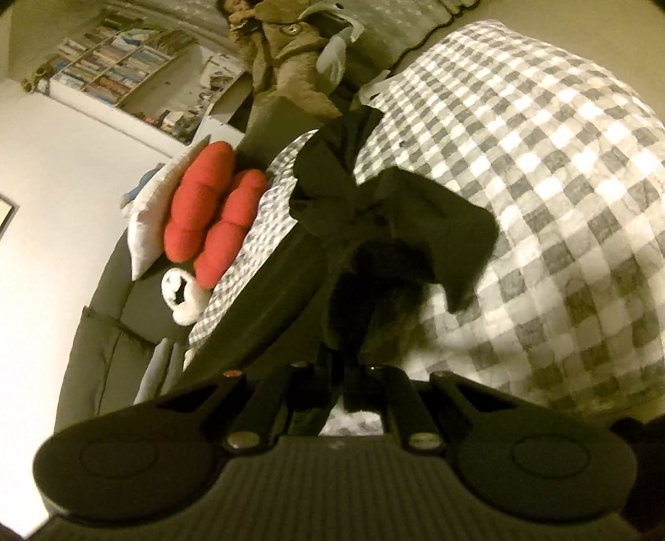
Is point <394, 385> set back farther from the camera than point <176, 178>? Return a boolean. false
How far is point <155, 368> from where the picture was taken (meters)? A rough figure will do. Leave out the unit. 0.59
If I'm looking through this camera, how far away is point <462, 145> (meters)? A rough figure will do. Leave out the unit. 0.23
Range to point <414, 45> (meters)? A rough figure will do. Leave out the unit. 1.39
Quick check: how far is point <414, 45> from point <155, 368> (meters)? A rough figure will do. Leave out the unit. 1.94
